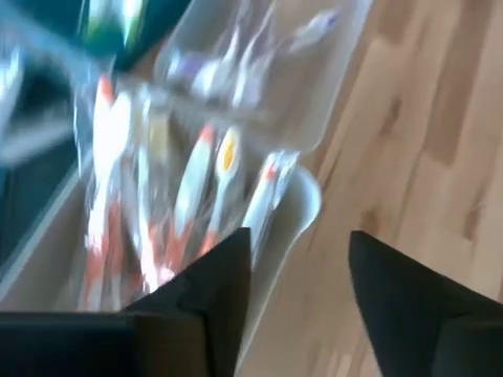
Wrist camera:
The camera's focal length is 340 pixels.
Horizontally, the toothbrush at (x=197, y=171) is offset from the gripper to the left.
Measured along the approach axis, the fingertips are short of the toothbrush at (x=197, y=171) by 9.6 cm.
